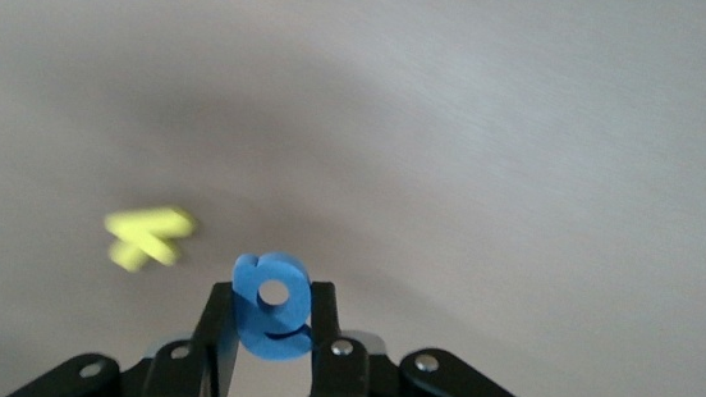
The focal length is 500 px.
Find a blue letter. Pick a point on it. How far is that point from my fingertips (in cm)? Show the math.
Where the fingertips would meet: pixel (273, 308), depth ≈ 16.4 cm
Blue letter: pixel (271, 310), depth ≈ 14.9 cm
Forward = object depth - fingertip depth = 14.9 - 16.4 = -1.5 cm
Right of the fingertips ≈ 0.0 cm
Down from the fingertips ≈ -0.5 cm
Distance = √(forward² + right² + down²) = √((-1.5)² + 0.0² + (-0.5)²) = 1.6 cm
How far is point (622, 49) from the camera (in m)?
0.195
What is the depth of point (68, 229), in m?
0.222
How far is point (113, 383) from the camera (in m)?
0.107
